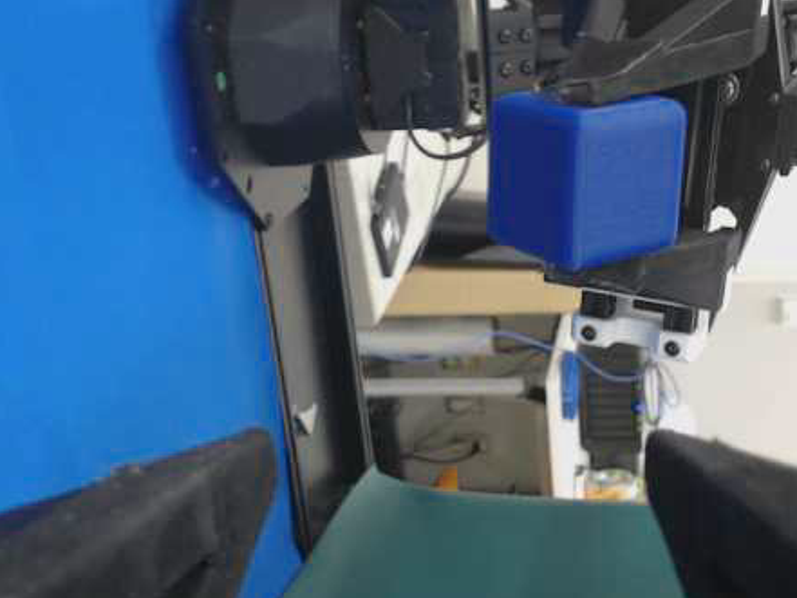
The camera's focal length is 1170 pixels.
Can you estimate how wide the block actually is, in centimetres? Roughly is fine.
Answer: 5
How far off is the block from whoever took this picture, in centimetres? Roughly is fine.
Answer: 30
